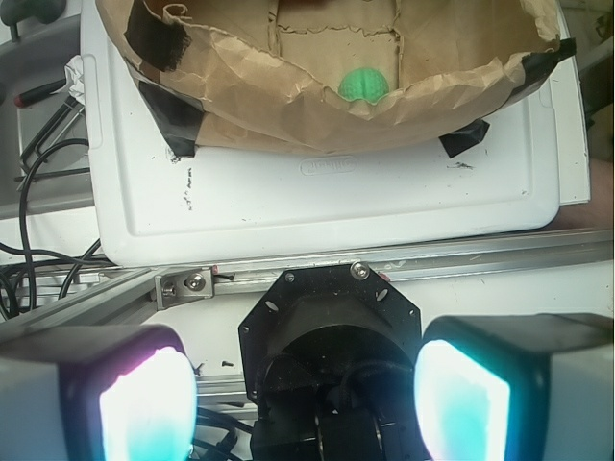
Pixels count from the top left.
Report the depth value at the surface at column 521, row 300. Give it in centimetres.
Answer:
The depth is 29.6 centimetres.
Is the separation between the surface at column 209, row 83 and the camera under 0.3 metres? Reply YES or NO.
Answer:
YES
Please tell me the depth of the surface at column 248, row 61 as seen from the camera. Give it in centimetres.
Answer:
14.2 centimetres or so.
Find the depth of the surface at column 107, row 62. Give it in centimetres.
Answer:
Approximately 27.5 centimetres.
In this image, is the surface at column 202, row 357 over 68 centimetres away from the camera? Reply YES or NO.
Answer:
NO
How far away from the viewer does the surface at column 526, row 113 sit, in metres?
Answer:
That's 0.277 metres.
